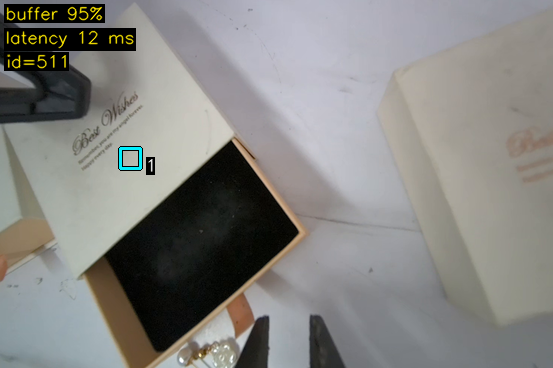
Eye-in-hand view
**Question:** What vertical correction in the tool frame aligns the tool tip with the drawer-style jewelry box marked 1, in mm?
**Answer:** 50 up

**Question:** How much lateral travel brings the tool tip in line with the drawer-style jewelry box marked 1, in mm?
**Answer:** 72 left

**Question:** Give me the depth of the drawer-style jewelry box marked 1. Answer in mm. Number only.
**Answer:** 114

